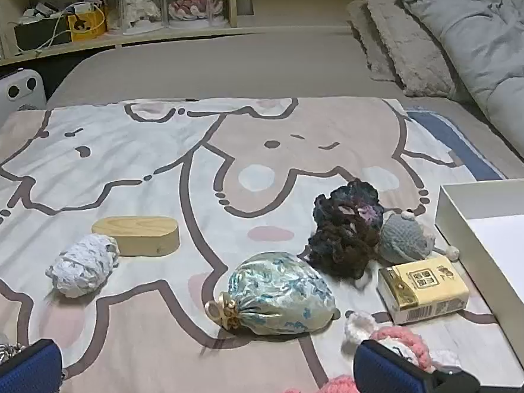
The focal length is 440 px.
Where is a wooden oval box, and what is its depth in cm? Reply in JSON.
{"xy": [138, 236], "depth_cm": 43.7}
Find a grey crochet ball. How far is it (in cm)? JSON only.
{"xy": [408, 238], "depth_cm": 39.6}
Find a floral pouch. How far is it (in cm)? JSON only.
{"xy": [277, 294], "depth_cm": 34.3}
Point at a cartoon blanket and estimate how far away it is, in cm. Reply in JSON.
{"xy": [90, 176], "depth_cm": 58.1}
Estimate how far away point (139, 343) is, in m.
0.348
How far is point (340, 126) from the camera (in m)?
0.660
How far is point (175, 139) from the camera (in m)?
0.656
